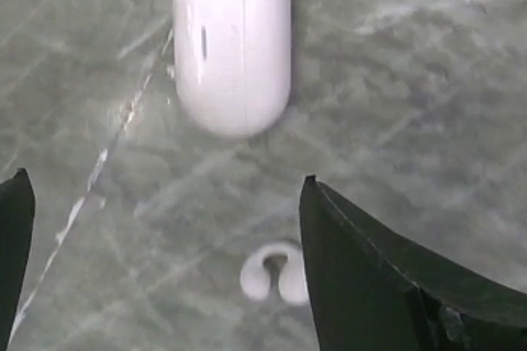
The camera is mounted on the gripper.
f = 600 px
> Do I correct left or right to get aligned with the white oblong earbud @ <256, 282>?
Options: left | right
right
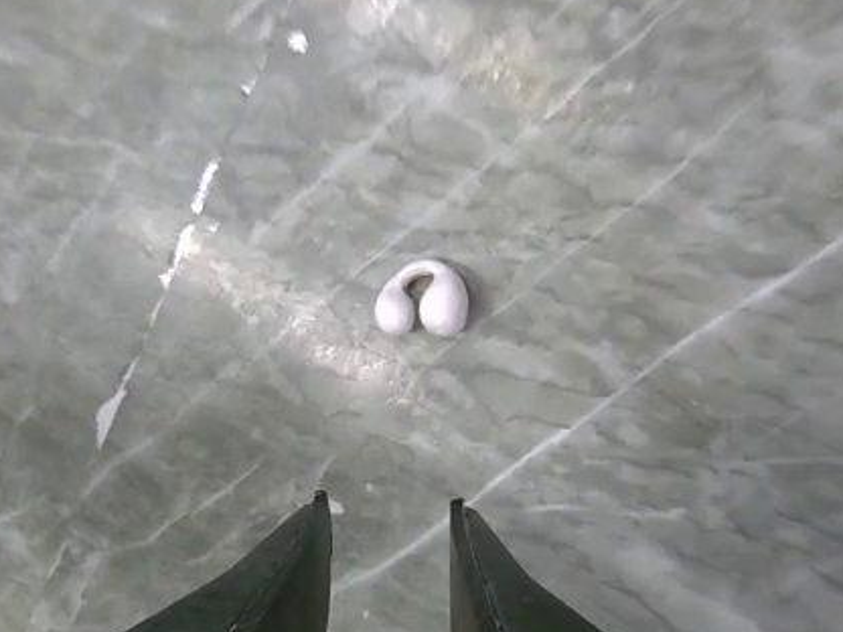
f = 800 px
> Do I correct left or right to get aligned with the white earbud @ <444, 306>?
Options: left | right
right
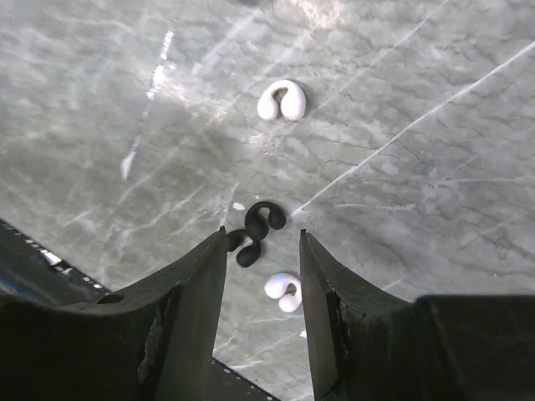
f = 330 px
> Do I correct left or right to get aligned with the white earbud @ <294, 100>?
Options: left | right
right
